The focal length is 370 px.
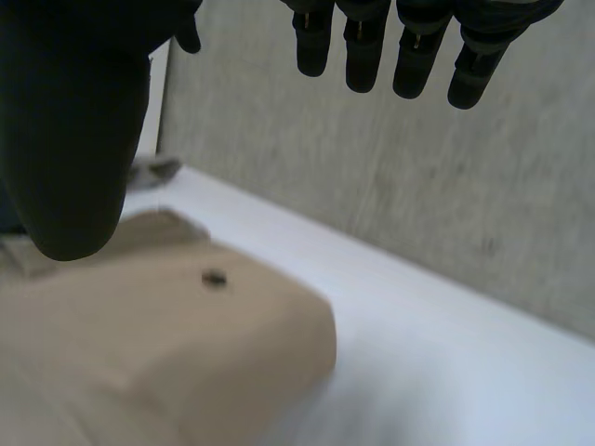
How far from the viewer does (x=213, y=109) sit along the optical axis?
81.9 centimetres

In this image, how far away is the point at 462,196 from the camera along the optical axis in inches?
21.54

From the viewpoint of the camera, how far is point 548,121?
47.6 centimetres

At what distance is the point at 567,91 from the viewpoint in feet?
1.513

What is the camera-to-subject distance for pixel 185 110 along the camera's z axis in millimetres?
873

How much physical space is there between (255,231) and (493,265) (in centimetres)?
35.6

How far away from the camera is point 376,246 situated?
0.636 m

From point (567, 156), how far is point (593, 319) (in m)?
0.215

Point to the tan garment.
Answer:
(157,353)

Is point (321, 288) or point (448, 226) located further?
point (448, 226)

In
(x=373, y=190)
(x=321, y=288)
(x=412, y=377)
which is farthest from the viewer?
(x=373, y=190)

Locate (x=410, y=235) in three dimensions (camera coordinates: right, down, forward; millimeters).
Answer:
(190, 25, 599)

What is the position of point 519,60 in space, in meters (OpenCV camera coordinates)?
(0.302, -0.214, 0.486)

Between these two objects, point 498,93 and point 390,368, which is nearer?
point 390,368

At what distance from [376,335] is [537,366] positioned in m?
0.180

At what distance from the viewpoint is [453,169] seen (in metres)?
0.549

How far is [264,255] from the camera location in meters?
0.479

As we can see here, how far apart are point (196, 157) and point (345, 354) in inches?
26.48
